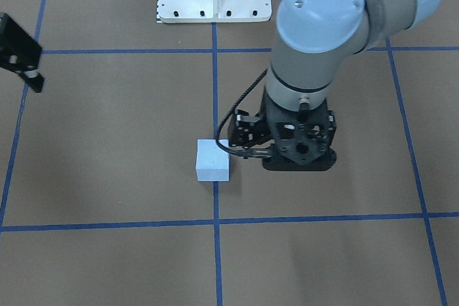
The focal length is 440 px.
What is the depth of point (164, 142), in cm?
89.4
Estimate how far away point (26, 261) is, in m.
0.786
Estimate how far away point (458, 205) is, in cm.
87.5
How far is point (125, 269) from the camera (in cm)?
78.9
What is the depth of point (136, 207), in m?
0.841
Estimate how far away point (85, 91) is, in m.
0.935
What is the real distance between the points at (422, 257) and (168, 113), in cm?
57.2
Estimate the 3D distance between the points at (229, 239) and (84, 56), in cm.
51.9
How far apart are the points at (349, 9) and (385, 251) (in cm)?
54.6
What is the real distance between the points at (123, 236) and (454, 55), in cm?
82.9
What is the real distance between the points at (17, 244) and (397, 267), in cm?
69.1
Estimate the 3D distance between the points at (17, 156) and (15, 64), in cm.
45.5
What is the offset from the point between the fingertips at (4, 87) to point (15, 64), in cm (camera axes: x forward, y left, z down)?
-5.8, -4.3, -1.5
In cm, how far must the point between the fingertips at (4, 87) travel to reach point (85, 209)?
34.8
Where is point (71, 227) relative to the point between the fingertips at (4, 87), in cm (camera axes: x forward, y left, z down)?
28.2, 3.2, 20.7
